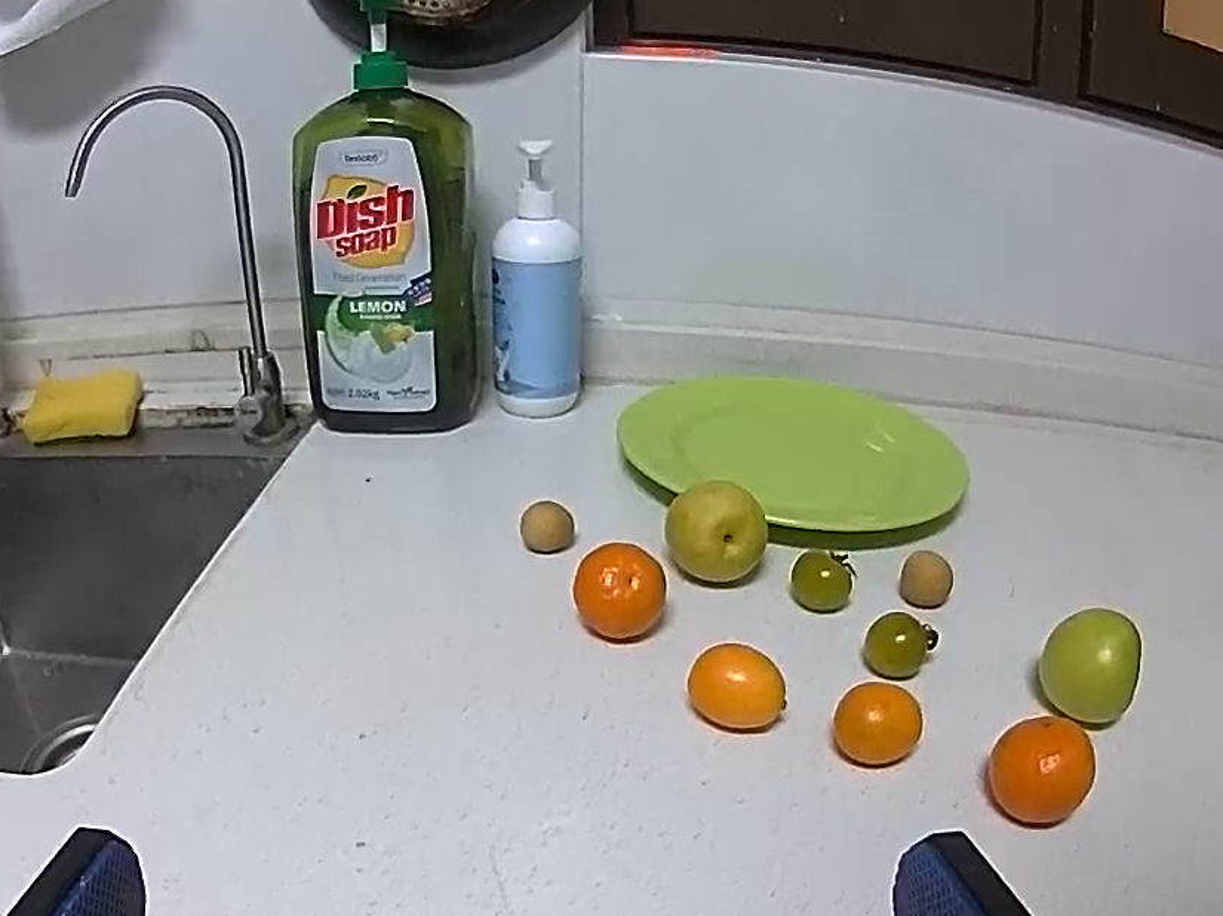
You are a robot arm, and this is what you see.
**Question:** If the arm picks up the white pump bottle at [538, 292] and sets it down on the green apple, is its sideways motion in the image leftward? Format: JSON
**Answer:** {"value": "no"}

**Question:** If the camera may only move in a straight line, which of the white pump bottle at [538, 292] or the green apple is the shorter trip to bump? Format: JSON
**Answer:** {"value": "the green apple"}

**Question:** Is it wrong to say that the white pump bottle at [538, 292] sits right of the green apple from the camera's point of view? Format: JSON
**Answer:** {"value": "yes"}

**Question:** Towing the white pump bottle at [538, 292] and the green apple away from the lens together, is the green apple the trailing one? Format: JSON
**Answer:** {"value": "yes"}

